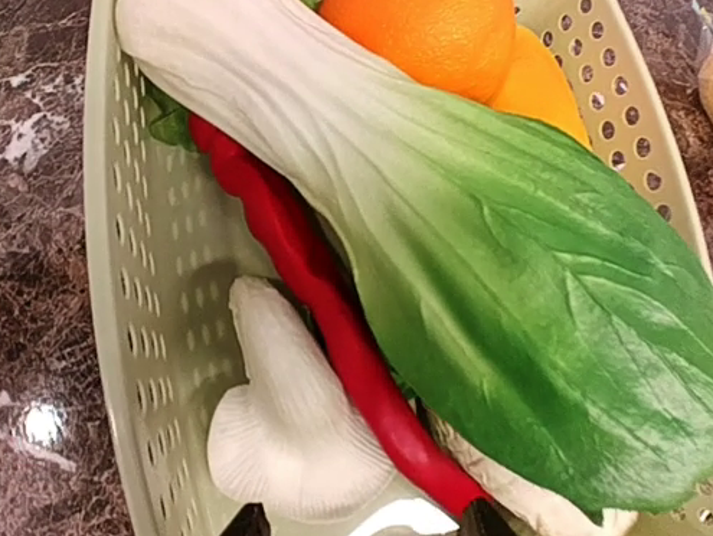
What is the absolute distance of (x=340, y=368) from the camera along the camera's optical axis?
16.5 centimetres

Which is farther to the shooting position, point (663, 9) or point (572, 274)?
point (663, 9)

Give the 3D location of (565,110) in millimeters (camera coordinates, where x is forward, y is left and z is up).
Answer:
(187, -87, 66)

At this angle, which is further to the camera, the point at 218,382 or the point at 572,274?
the point at 218,382

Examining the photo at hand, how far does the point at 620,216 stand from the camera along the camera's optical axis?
118mm

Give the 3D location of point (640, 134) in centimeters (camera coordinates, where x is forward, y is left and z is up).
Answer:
(18.0, -12.0, 5.6)

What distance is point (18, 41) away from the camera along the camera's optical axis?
0.613 ft

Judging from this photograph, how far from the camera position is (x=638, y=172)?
18.4 centimetres

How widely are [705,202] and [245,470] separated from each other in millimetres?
336

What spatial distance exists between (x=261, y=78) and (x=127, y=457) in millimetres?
101

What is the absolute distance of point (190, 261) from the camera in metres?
0.192

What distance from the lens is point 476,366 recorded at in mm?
119

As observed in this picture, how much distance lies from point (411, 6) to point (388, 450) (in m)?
0.147

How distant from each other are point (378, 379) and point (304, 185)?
0.070 meters

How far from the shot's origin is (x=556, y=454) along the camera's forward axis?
0.370 ft

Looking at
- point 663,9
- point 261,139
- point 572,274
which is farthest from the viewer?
point 663,9

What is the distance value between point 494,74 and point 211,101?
95 millimetres

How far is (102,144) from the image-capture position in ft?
0.366

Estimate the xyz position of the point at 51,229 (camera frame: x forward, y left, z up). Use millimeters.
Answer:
(179, 127, 16)

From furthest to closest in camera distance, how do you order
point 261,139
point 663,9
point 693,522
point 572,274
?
point 663,9, point 693,522, point 261,139, point 572,274

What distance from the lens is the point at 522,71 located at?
0.188m

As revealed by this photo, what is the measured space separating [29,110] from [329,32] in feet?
0.497
